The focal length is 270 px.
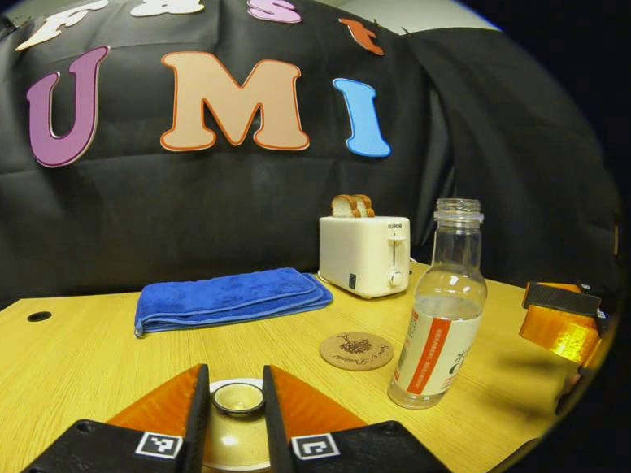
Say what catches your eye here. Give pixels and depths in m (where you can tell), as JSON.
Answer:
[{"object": "cream teacup lid", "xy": [232, 449]}, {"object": "clear uncapped water bottle", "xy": [441, 318]}, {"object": "wooden table", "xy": [59, 367], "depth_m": 0.145}, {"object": "cream toaster", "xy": [365, 244], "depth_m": 0.448}, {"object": "folded blue towel", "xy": [226, 296], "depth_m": 0.416}, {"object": "round cork coaster", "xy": [357, 351], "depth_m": 0.267}]

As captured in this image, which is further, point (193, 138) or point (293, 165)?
point (293, 165)

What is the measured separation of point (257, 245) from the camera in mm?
572

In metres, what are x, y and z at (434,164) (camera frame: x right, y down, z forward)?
(0.406, -0.264, 0.764)

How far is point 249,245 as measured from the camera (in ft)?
1.845

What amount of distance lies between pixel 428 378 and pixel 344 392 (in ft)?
0.273

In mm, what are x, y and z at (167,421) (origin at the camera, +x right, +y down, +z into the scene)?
(-52, 85, 66)

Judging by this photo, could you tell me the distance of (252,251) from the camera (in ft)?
1.863

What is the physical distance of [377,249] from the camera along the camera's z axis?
1.444ft

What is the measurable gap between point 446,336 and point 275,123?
1.867 ft

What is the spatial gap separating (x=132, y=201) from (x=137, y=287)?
21.8cm

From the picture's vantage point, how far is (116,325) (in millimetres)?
287

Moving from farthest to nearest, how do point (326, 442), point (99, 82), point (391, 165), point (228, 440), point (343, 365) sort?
point (391, 165), point (99, 82), point (343, 365), point (228, 440), point (326, 442)

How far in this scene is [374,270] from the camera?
0.446 meters

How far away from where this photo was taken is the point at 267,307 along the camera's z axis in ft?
1.275

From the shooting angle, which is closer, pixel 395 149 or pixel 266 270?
pixel 266 270

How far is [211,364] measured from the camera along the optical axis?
0.762ft

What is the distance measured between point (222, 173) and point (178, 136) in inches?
5.13
